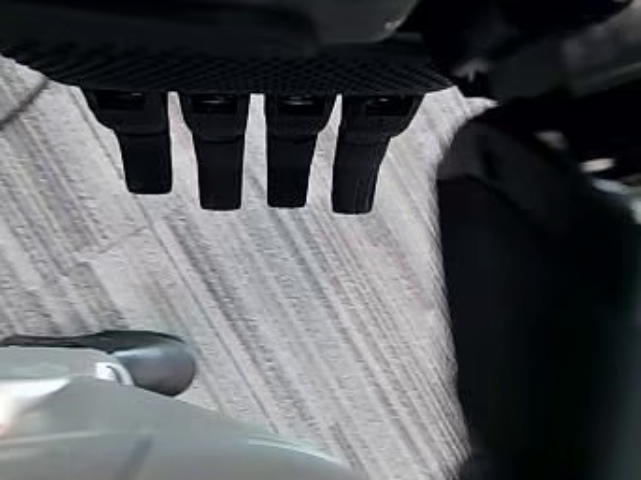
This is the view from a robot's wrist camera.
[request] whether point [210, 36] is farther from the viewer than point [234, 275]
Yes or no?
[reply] no
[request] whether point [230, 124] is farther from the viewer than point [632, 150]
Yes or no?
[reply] yes
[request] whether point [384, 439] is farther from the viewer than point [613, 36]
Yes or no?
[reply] yes
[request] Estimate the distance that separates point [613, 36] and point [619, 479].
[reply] ~56 mm
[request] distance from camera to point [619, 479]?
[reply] ~80 mm
